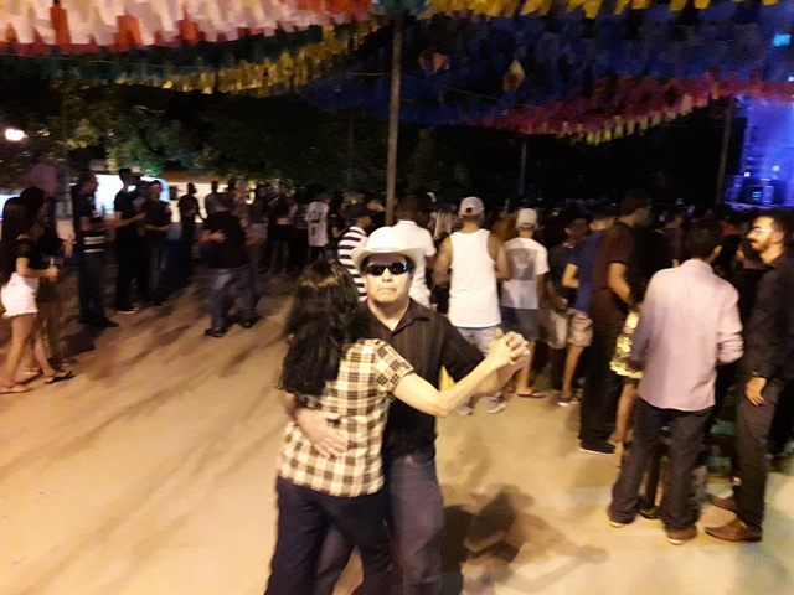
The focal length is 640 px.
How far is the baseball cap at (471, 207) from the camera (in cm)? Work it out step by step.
Opposite edges: (459, 207), (484, 207)
Real span ≈ 19.7 cm
Apparent span = 484 − 459 = 25 px
Distance from the camera = focal length × real span ÷ apparent span = 640 × 19.7 ÷ 25 = 504.3 cm
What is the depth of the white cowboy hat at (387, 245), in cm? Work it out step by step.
Opposite edges: (352, 252), (423, 251)
Real span ≈ 24.7 cm
Apparent span = √((423 − 352)² + (252 − 251)²) = 71 px
Distance from the camera = focal length × real span ÷ apparent span = 640 × 24.7 ÷ 71 = 222.6 cm
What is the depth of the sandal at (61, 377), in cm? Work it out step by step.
Opposite edges: (44, 379), (73, 372)
Real span ≈ 25.1 cm
Apparent span = √((73 − 44)² + (379 − 372)²) = 30 px
Distance from the camera = focal length × real span ÷ apparent span = 640 × 25.1 ÷ 30 = 535.5 cm
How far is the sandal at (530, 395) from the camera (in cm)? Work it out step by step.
Opposite edges: (516, 394), (545, 394)
Real span ≈ 25.2 cm
Apparent span = 545 − 516 = 29 px
Distance from the camera = focal length × real span ÷ apparent span = 640 × 25.2 ÷ 29 = 556.1 cm
